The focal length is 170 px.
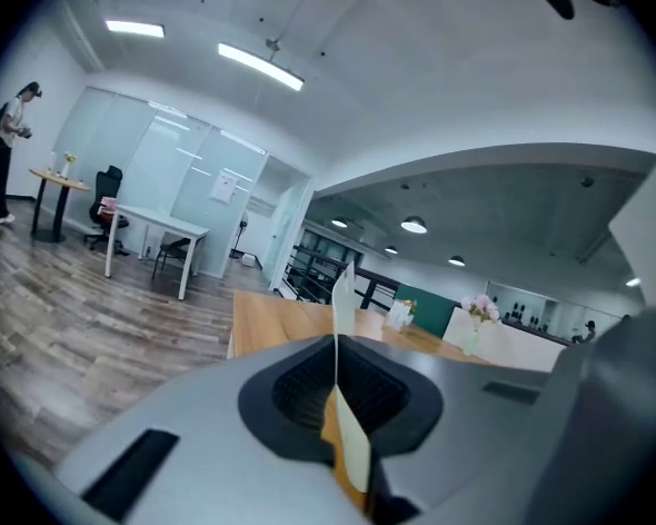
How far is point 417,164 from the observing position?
135.1 cm

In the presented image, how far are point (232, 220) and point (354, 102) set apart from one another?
110.08 inches

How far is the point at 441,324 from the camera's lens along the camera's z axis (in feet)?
2.69

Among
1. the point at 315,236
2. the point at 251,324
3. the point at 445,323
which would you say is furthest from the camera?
the point at 315,236

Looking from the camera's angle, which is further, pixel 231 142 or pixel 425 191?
pixel 425 191

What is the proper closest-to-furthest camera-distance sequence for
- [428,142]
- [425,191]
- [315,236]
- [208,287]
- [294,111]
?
1. [428,142]
2. [208,287]
3. [294,111]
4. [425,191]
5. [315,236]

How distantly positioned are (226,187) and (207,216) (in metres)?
0.56

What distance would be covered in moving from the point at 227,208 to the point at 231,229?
36.0 centimetres

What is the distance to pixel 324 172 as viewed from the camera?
307.4 cm

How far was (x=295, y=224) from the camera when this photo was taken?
3083 millimetres

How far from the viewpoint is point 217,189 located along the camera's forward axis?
91.30 inches

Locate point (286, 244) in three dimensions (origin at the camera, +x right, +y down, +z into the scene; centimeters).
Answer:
(-78.7, -34.3, 310.2)

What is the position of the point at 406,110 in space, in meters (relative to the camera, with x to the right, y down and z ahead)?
(0.993, -1.945, 1.548)

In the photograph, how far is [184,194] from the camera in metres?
2.06

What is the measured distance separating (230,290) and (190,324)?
117.5cm

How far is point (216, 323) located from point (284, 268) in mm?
1794

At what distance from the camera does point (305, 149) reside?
277.7 centimetres

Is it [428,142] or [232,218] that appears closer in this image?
[428,142]

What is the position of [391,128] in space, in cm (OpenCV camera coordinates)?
(82.5, -175.0, 172.9)

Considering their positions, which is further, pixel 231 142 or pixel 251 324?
pixel 231 142

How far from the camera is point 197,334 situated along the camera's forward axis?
1.17 metres

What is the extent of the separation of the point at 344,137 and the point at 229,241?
2926 millimetres

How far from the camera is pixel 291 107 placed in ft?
7.66
